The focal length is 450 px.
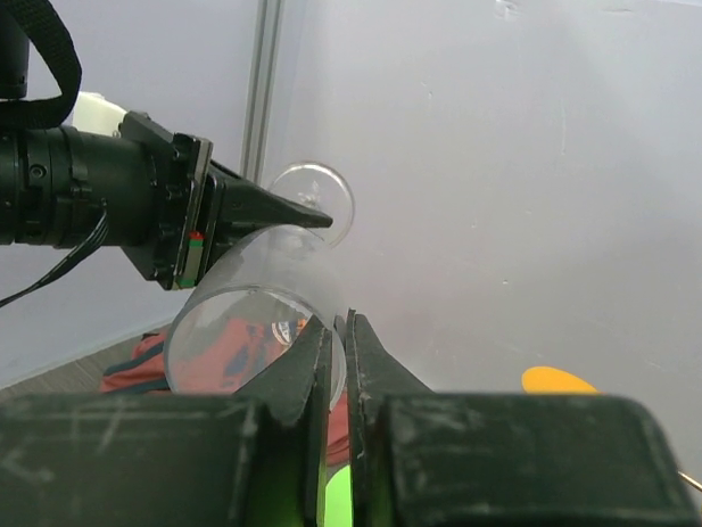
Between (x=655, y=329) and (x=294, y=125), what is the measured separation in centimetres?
60.2

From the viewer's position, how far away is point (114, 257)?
68.4 centimetres

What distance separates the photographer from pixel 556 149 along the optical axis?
1.777 ft

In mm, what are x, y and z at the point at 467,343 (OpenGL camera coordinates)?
(174, -119, -670)

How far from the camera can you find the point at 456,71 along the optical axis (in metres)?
0.589

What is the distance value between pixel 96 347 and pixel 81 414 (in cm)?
75.1

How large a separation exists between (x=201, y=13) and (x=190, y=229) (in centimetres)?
56.2

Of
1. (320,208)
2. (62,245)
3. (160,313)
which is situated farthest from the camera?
(160,313)

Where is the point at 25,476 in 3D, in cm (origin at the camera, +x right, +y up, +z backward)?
(-2.3, -1.5, -3.0)

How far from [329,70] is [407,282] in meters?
0.355

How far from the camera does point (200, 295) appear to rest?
0.143 meters

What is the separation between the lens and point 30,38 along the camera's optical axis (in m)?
0.173

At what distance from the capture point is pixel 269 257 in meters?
0.169

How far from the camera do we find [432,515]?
3.3 centimetres

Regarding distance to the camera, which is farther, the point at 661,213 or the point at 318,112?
the point at 318,112

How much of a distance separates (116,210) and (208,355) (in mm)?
109

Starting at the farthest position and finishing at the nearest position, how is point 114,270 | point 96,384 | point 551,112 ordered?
1. point 114,270
2. point 96,384
3. point 551,112

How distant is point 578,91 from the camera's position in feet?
1.690

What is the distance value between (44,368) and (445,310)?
1.910 feet

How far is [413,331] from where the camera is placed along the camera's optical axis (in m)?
0.721

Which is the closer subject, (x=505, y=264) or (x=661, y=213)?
(x=661, y=213)

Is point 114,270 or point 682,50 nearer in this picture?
point 682,50

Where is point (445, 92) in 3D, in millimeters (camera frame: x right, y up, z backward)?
(127, 229, -603)
